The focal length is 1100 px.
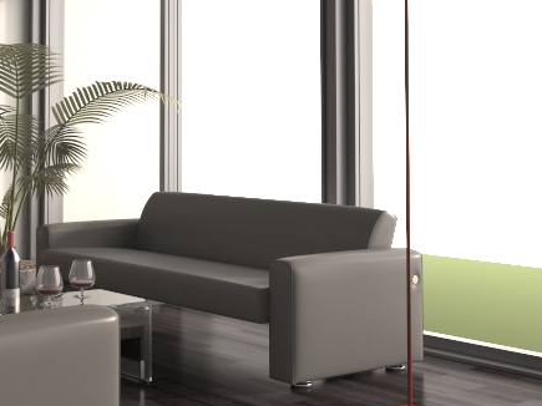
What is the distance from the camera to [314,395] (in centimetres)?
469

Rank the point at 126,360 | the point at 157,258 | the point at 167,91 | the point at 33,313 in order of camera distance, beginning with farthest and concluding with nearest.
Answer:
1. the point at 167,91
2. the point at 157,258
3. the point at 126,360
4. the point at 33,313

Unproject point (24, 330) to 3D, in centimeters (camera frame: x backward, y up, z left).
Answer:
(-313, -36, 70)

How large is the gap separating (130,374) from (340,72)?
204cm

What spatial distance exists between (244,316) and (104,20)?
15.0 ft

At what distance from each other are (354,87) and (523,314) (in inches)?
72.9

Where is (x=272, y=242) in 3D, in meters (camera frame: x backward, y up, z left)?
(-5.66, -0.19, 0.00)

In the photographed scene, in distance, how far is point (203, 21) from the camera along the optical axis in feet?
31.1

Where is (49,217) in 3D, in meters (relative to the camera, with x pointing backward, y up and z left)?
(-8.36, -0.12, 1.69)

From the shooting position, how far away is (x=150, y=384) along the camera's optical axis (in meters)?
4.79

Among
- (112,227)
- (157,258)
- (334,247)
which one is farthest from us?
(112,227)

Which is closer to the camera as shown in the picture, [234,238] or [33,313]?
[33,313]

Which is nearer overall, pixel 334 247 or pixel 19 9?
pixel 334 247

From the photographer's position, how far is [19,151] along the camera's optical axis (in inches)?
316

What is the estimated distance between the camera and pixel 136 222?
6533mm

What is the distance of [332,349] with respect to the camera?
4.85 m

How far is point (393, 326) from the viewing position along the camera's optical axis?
511 cm

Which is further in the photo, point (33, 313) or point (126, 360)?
point (126, 360)

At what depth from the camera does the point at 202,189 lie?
9567 millimetres

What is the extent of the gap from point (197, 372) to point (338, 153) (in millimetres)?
1537

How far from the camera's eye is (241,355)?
5434 millimetres

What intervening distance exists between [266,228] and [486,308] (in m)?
1.94

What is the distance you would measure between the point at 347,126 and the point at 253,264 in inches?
36.0
